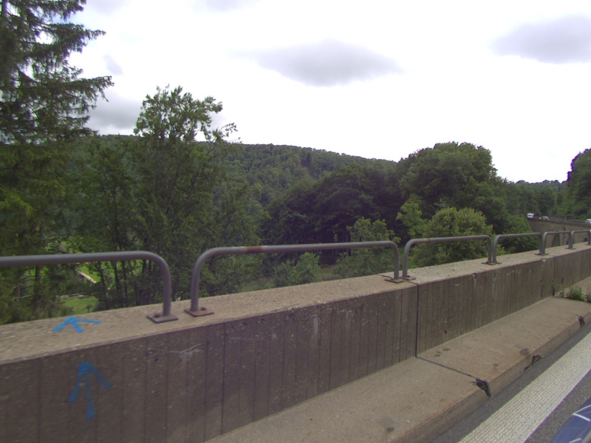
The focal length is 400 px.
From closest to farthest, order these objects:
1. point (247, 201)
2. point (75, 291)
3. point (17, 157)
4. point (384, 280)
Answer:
point (17, 157) → point (75, 291) → point (247, 201) → point (384, 280)

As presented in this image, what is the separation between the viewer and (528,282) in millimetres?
6369

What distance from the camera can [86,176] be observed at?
60.8 ft

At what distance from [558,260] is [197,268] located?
51.4ft

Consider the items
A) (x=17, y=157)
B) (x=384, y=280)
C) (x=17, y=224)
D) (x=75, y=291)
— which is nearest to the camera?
(x=17, y=157)

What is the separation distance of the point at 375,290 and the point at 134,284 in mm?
30770

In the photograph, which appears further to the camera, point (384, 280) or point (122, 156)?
point (384, 280)

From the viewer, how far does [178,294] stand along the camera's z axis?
2418cm

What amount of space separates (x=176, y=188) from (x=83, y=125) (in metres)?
5.46

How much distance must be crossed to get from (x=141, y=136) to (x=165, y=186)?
127 inches

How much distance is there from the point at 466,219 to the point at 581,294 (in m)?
50.7

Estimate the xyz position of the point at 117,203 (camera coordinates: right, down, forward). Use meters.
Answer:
(-11.15, -1.08, 24.08)

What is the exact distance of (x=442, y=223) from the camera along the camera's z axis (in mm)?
60380

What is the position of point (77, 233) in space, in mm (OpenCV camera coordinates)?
(-9372, 515, 16404)

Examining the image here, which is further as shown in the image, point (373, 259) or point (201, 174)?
point (373, 259)

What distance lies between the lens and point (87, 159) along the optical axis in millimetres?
19994

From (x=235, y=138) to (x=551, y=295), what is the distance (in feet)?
59.4

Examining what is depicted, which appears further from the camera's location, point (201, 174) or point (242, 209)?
point (242, 209)

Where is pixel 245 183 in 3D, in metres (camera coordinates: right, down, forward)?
(-3.02, -2.19, 23.66)

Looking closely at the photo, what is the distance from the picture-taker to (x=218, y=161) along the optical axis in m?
21.5

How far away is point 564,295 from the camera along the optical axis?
745cm

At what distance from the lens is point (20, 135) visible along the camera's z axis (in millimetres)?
15779

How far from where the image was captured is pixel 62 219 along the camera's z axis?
65.2 feet
